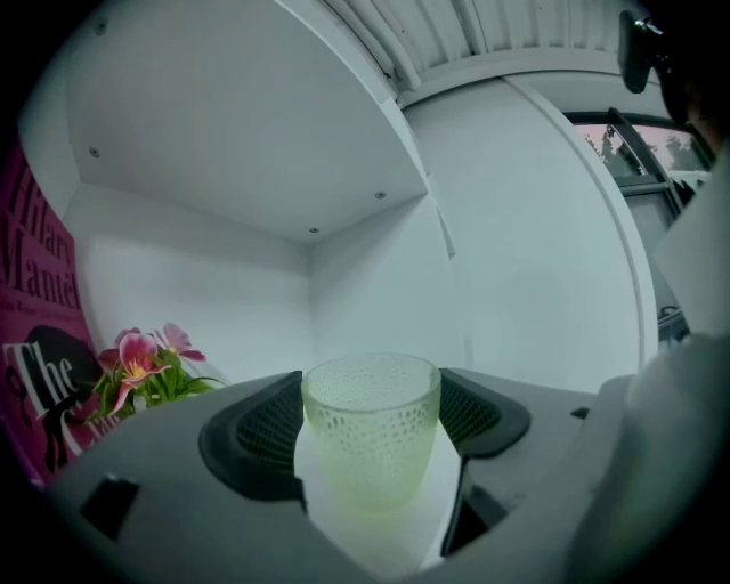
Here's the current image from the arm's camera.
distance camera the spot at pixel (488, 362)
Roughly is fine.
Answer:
From the lens, the spot at pixel (488, 362) is about 467 millimeters away.
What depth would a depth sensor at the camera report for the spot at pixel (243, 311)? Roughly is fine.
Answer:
Looking through the camera, the spot at pixel (243, 311) is about 202 millimeters away.
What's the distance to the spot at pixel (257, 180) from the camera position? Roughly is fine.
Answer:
From where the picture was taken, the spot at pixel (257, 180) is about 149 millimeters away.
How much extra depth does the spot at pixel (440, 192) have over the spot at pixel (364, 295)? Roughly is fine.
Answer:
The depth of the spot at pixel (440, 192) minus the depth of the spot at pixel (364, 295) comes out to 380 millimeters.
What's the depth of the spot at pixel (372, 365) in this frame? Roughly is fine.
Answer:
From the look of it, the spot at pixel (372, 365) is 105 millimeters from the camera.
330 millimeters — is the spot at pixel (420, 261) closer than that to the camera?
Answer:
yes
